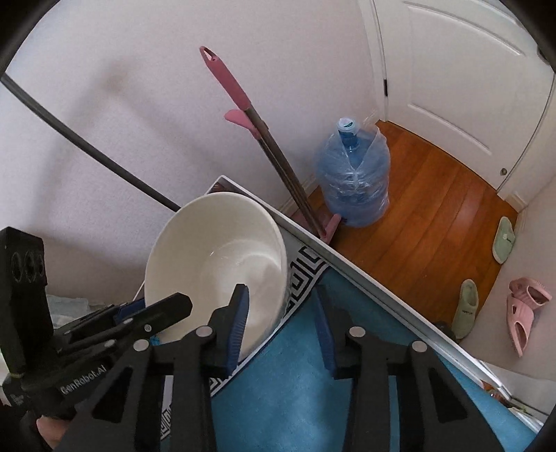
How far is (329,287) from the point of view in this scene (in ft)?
0.464

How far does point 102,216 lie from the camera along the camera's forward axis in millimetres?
440

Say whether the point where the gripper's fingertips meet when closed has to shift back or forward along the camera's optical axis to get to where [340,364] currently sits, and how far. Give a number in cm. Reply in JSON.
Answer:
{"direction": "back", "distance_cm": 6.5}

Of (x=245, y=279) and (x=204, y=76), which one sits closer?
(x=245, y=279)

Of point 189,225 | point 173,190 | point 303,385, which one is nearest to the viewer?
point 303,385

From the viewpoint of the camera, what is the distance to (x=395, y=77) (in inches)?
27.29

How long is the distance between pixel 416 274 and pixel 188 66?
1.001 metres

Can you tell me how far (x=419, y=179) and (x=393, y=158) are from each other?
0.176 meters

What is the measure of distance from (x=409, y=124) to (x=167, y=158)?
3.843ft

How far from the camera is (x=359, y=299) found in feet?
0.428

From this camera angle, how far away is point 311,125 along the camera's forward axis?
0.748 m

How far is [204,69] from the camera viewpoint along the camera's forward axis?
15.09 inches

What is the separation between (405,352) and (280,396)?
106 mm

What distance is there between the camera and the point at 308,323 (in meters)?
0.140

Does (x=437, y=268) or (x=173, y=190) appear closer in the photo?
(x=173, y=190)

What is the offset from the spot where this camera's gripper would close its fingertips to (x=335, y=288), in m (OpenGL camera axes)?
(0.038, 0.001, -0.010)

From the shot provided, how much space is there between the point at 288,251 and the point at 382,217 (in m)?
0.807

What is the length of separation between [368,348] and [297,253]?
0.321ft

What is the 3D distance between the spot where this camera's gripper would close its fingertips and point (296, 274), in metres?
0.029

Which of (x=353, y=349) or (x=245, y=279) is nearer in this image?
(x=353, y=349)

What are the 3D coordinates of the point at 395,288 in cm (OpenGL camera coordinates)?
(45.7, -20.2, -72.1)

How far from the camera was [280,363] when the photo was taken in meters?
0.136

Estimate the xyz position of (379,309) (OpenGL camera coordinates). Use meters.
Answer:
(0.067, -0.048, -0.123)

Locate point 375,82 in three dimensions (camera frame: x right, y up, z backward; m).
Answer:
(0.502, 0.789, -0.796)

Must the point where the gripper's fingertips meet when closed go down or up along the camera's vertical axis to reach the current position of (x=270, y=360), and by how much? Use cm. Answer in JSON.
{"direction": "down", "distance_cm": 5.5}

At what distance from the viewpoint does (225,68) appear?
0.675 ft

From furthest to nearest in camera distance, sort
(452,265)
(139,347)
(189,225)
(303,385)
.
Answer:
(452,265), (189,225), (303,385), (139,347)
